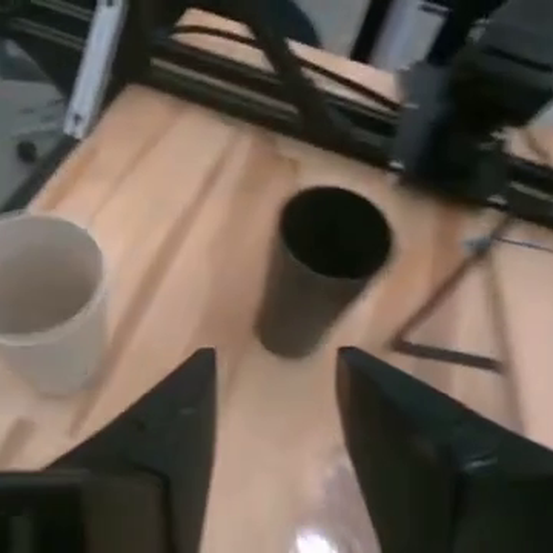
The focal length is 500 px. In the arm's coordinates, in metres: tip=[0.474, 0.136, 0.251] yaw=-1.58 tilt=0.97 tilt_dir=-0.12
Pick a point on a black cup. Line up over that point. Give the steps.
Black cup: pixel (331, 252)
Going straight down, the gripper lands at: (184, 531)
Error right in the image ~ 0.085 m
Error up in the image ~ 0.162 m
Image right, in the arm's axes = (cos(yaw), sin(yaw)) = (cos(-1.58), sin(-1.58)) = (-0.009, -1.000)
Image up, in the arm's axes = (-sin(yaw), cos(yaw)) = (1.000, -0.009)
Move = error right * image right + error up * image up = 0.085 * (-0.009, -1.000) + 0.162 * (1.000, -0.009) = (0.161, -0.086) m
Target = tip + move = (0.474, 0.136) + (0.161, -0.086) = (0.635, 0.050) m
Length of the move = sqrt(0.161**2 + (-0.086)**2) = 0.183 m
Lined up to begin with (within 0.02 m)? 0.183 >= 0.02, so no
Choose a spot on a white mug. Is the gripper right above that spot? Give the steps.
White mug: pixel (23, 271)
Going straight down, the gripper lands at: (184, 531)
Error right in the image ~ -0.117 m
Error up in the image ~ 0.139 m
Image right, in the arm's axes = (cos(yaw), sin(yaw)) = (cos(-1.58), sin(-1.58)) = (-0.009, -1.000)
Image up, in the arm's axes = (-sin(yaw), cos(yaw)) = (1.000, -0.009)
Move = error right * image right + error up * image up = -0.117 * (-0.009, -1.000) + 0.139 * (1.000, -0.009) = (0.140, 0.116) m
Target = tip + move = (0.474, 0.136) + (0.140, 0.116) = (0.614, 0.252) m
Length of the move = sqrt(0.140**2 + 0.116**2) = 0.182 m
Lined up (within 0.02 m)? 0.182 >= 0.02, so no
